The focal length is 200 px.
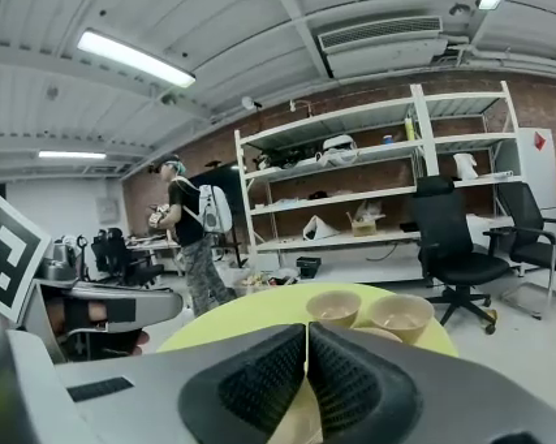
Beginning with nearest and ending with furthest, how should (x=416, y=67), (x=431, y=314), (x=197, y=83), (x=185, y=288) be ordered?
(x=431, y=314)
(x=416, y=67)
(x=197, y=83)
(x=185, y=288)

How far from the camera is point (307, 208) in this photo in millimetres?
2768

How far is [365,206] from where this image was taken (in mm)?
2010

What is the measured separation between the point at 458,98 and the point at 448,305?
203.0cm

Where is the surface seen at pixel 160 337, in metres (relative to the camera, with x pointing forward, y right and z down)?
(1.844, -1.307, 1.229)

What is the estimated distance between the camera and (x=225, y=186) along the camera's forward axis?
283.2 cm

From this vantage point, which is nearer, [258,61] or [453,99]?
[453,99]

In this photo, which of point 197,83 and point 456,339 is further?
point 197,83

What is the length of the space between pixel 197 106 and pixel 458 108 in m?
3.769

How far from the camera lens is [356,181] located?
2446 millimetres

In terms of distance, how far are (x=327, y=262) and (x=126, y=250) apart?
3.066 meters

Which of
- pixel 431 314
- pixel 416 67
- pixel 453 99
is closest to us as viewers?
pixel 431 314

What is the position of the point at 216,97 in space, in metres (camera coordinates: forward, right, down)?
(2.920, -1.037, -2.019)

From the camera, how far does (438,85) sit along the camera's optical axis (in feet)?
5.955

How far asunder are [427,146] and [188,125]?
4.006m

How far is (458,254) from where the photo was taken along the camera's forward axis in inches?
47.33

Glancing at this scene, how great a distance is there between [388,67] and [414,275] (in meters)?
2.615

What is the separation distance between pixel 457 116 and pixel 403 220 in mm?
1577

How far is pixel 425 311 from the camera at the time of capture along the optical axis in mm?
295

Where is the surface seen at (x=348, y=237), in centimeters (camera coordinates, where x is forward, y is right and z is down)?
(197.8, 73.5, 16.4)

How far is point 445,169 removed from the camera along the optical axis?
191.0 cm

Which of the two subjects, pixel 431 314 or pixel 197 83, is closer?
pixel 431 314

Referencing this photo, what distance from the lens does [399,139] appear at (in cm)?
213.3
